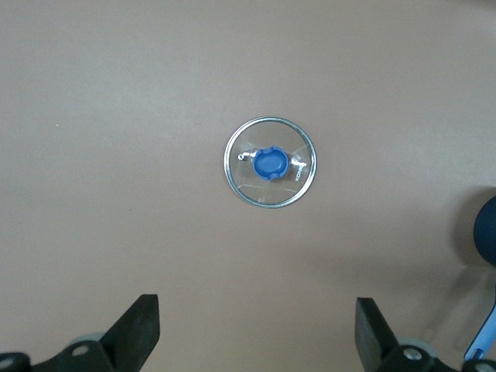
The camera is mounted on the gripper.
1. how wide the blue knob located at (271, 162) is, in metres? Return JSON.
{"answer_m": 0.062}
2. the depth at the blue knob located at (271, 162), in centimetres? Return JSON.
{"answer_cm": 58.7}
